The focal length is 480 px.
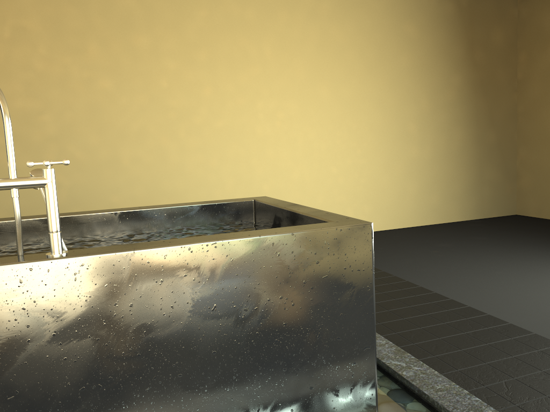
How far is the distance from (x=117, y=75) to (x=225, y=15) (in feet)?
3.92

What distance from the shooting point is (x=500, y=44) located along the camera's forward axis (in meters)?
5.80

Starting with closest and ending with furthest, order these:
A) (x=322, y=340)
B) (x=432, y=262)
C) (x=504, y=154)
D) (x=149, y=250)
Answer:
1. (x=149, y=250)
2. (x=322, y=340)
3. (x=432, y=262)
4. (x=504, y=154)

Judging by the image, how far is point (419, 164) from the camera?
556cm

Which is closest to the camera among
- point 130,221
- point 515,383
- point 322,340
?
point 322,340

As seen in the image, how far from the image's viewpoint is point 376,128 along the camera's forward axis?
532 cm

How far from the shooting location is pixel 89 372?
1256mm

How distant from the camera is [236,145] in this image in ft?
15.7

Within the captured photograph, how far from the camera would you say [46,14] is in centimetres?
412

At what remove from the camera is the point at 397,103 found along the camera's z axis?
5.39 metres

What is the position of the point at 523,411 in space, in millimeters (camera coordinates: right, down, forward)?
(907, 778, 1738)

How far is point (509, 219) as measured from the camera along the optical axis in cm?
581

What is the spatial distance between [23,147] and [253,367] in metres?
3.59

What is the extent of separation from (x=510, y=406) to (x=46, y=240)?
1.99 m

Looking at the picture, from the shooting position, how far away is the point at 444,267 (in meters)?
3.76

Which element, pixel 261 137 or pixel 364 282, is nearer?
pixel 364 282

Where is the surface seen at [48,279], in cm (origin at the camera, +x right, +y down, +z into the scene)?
(-57, 20, 120)

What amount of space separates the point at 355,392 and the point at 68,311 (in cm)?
92

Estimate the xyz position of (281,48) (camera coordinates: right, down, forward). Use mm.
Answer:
(63, -1536, 4865)

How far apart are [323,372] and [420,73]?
184 inches

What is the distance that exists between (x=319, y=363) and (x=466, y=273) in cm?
245

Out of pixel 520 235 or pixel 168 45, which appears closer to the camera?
pixel 168 45
